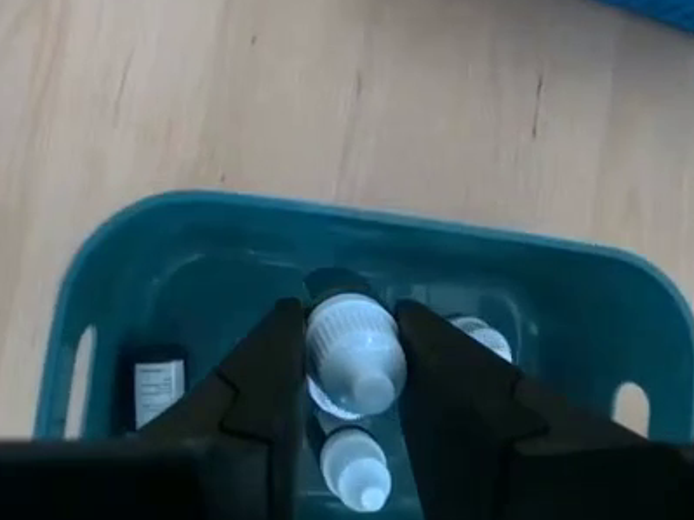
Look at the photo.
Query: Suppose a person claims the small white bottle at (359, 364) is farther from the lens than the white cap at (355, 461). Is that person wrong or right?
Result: Wrong
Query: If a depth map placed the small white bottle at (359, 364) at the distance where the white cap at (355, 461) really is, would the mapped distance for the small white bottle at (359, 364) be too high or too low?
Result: Too high
